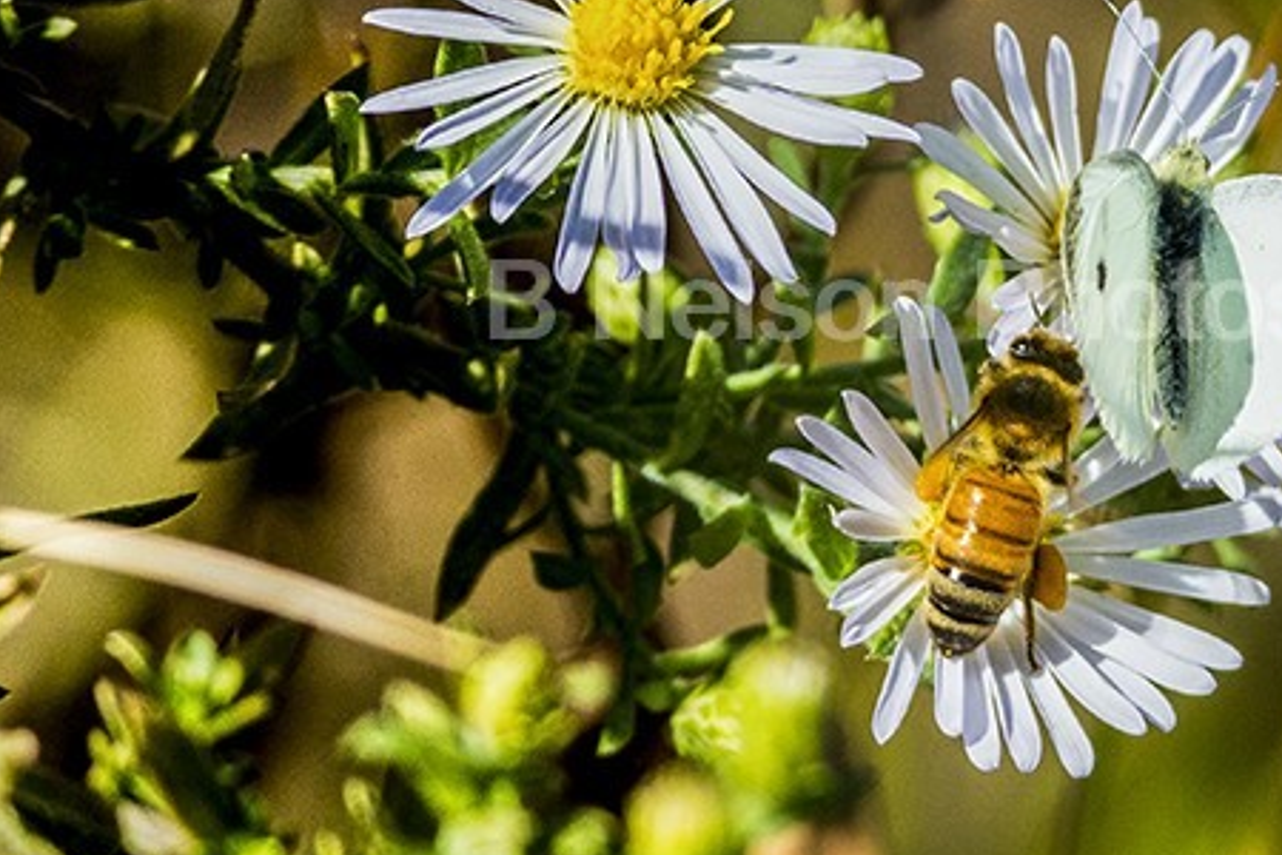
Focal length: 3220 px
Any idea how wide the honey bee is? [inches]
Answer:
I'd estimate 0.2 in.
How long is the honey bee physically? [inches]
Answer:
About 0.5 in.
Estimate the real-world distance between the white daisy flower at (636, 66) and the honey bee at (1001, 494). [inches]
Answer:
The distance is about 1.0 in.
